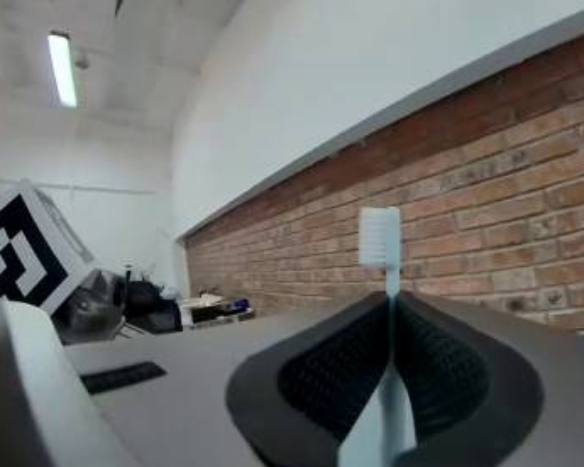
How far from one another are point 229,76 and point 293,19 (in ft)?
2.939

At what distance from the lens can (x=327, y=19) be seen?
792 millimetres

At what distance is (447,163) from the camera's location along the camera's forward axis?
23.46 inches

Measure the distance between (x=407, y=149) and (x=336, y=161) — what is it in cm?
34.6

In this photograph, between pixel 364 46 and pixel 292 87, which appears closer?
pixel 364 46

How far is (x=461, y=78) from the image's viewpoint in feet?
1.450

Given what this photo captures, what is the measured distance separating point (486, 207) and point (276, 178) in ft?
3.063

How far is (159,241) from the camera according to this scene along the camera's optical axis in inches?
157.59

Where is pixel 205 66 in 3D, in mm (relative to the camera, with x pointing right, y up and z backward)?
(-1060, 1709, -2529)

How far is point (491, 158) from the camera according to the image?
1.592 feet

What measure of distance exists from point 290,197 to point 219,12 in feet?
6.609

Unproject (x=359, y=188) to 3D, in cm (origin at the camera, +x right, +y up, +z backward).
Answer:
(24.0, 15.8, -90.5)

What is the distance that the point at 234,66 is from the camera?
5.538ft

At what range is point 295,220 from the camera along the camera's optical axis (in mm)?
1295

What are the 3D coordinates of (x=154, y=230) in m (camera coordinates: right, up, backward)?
(-2.048, -0.028, -3.995)

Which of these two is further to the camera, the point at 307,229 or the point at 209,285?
the point at 209,285

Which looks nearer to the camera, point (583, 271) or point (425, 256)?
point (583, 271)

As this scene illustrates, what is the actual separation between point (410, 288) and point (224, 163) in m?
1.453

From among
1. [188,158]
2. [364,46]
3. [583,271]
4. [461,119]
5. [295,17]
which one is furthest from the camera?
[188,158]

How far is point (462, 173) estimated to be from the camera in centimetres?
56.2

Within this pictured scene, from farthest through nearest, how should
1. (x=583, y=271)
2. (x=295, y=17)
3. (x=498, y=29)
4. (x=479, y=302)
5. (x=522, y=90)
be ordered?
1. (x=295, y=17)
2. (x=479, y=302)
3. (x=522, y=90)
4. (x=583, y=271)
5. (x=498, y=29)

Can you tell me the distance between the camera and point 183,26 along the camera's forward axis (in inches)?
82.07

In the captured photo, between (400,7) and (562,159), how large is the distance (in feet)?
2.064
